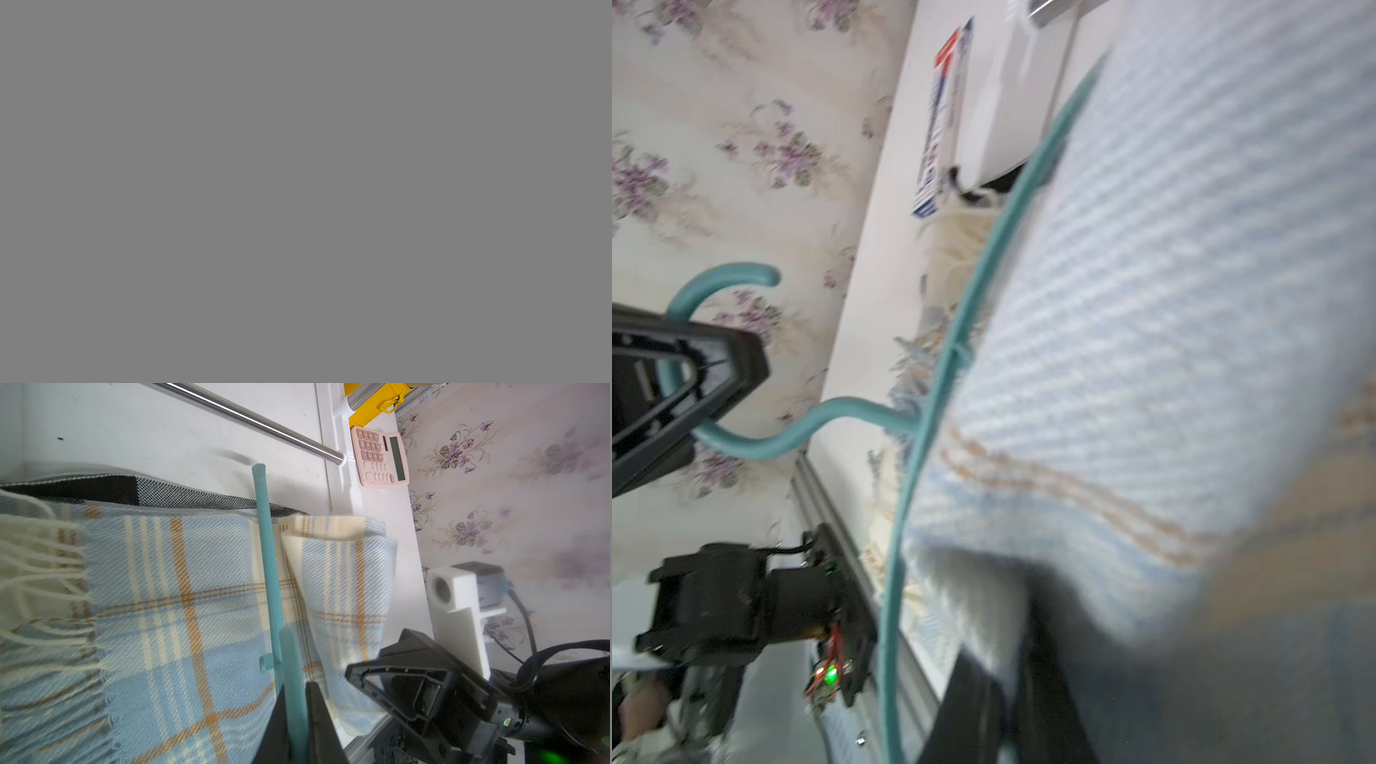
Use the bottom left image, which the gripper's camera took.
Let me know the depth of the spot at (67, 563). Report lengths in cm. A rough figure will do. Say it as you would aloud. fourteen centimetres
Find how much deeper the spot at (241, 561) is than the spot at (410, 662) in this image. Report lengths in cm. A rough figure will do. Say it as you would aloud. four centimetres
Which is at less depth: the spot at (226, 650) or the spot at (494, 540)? the spot at (226, 650)
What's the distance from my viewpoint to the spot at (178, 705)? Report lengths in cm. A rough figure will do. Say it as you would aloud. seventeen centimetres
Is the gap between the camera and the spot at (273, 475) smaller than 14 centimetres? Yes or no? no
